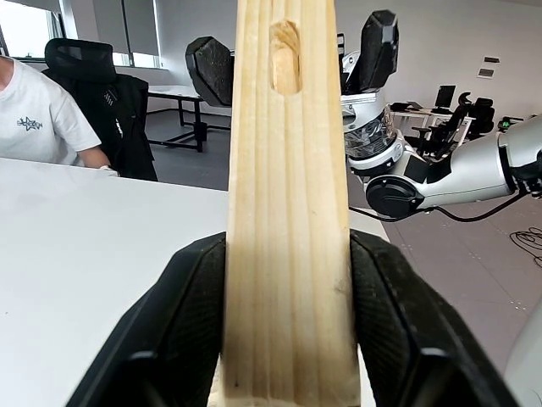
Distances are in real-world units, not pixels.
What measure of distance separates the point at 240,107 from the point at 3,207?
0.722 metres

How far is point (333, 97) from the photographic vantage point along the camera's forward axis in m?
0.098

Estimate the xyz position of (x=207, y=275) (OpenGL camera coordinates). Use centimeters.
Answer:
(-1.9, -1.5, -7.0)

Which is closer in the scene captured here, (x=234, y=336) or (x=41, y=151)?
(x=234, y=336)

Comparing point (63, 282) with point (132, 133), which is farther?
point (132, 133)

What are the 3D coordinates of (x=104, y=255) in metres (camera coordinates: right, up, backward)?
(-0.301, -0.061, -0.444)

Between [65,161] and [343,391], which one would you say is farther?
[65,161]

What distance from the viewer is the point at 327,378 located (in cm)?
7.1

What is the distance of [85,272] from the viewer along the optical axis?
40.6cm

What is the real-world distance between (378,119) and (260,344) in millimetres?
275

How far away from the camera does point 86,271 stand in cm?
40.8

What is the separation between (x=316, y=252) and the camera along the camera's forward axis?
0.264 ft

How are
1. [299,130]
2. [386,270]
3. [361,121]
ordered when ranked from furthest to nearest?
[361,121] > [299,130] > [386,270]

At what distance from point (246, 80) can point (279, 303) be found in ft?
0.281

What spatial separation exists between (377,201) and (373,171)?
0.154 ft

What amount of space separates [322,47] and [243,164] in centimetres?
5.8

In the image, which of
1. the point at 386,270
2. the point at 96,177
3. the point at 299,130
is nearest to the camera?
the point at 386,270

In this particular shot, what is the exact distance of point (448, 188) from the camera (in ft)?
1.058

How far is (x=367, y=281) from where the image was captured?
7.0 centimetres

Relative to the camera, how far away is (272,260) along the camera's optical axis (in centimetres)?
8.2

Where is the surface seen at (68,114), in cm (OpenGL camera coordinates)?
(-72.4, 36.1, -88.0)

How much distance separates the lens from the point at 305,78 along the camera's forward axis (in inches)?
3.92
